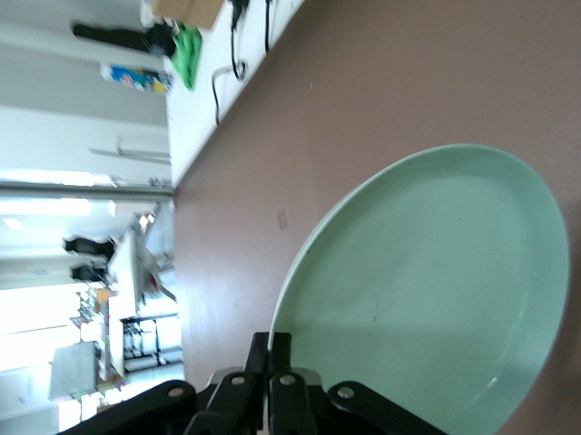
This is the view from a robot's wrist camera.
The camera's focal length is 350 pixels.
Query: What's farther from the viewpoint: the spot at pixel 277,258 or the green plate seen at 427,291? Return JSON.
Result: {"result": "spot at pixel 277,258"}
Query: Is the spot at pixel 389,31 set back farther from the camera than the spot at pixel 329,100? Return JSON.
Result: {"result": false}
